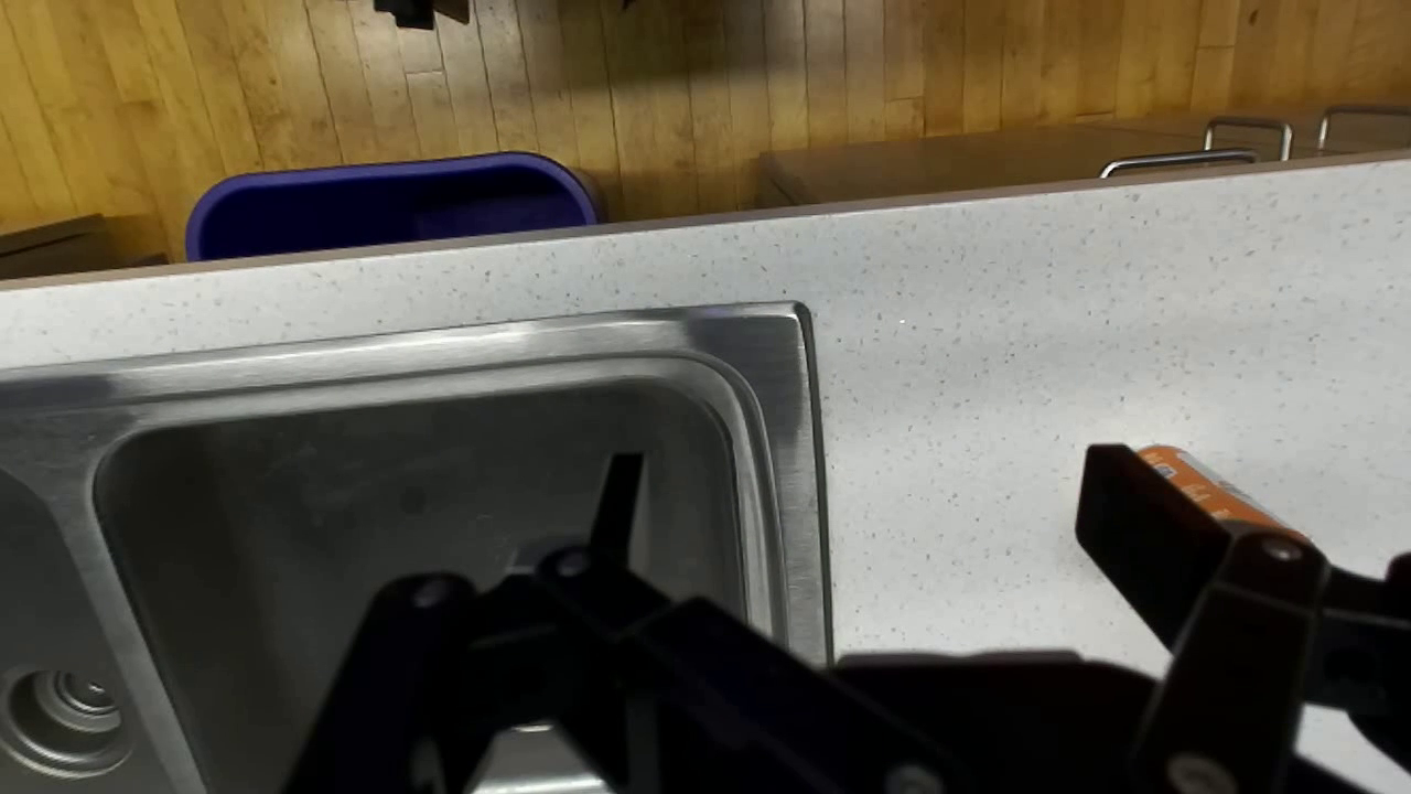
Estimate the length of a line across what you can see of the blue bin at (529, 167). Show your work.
Real size ≈ 38.2 cm
Edge pixels: (187, 221), (583, 185)
Size in the image = √((583 − 187)² + (221 − 185)²) = 398 px
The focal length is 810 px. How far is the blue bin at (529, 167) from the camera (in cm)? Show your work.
Depth = focal length × real size ÷ size in the image = 810 × 38.2 ÷ 398 = 77.7 cm
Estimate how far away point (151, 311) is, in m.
0.41
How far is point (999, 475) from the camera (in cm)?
46.8
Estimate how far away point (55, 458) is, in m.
0.43
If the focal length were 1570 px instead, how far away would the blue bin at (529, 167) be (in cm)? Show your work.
Depth = focal length × real size ÷ size in the image = 1570 × 38.2 ÷ 398 = 150.7 cm
